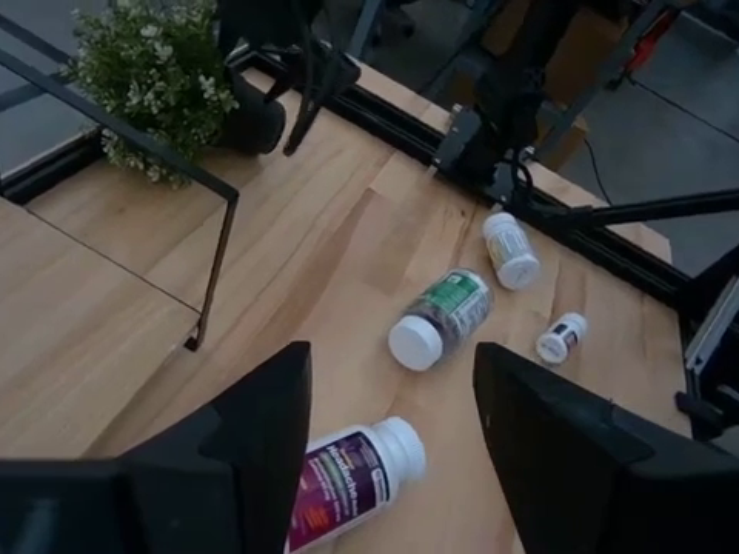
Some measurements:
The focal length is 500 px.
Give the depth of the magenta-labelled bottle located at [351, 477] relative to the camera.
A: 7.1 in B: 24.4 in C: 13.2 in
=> C: 13.2 in
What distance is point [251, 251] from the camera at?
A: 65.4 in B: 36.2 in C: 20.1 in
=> C: 20.1 in
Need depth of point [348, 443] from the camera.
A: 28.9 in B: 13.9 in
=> B: 13.9 in
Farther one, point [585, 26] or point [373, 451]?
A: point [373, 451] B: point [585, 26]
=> B: point [585, 26]
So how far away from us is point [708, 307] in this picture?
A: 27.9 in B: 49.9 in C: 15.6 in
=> A: 27.9 in
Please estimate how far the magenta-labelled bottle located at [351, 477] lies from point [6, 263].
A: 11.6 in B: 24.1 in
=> A: 11.6 in
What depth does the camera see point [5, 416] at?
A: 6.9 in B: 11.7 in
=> B: 11.7 in
